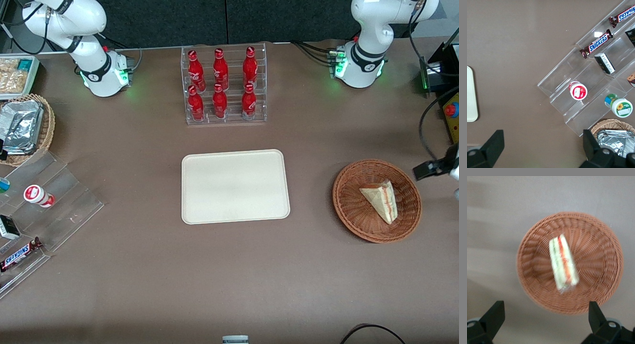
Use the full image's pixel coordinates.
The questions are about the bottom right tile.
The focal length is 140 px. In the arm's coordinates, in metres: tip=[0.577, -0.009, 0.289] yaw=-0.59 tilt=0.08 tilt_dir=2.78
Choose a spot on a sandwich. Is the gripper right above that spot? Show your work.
Sandwich: pixel (562, 263)
Spot straight below the gripper: (558, 264)
Error right in the image ≈ 0.009 m
Error up in the image ≈ 0.004 m
Image right, in the arm's axes = (cos(yaw), sin(yaw)) = (cos(-0.59), sin(-0.59)) = (0.831, -0.556)
Image up, in the arm's axes = (-sin(yaw), cos(yaw)) = (0.556, 0.831)
Move = error right × image right + error up × image up = 0.009 × (0.831, -0.556) + 0.004 × (0.556, 0.831) = (0.010, -0.002) m
Target = tip + move = (0.577, -0.009) + (0.010, -0.002) = (0.587, -0.011) m
Distance to move = √(0.010² + (-0.002)²) = 0.010 m
Lined up (within 0.02 m)? 0.010 < 0.02, so yes
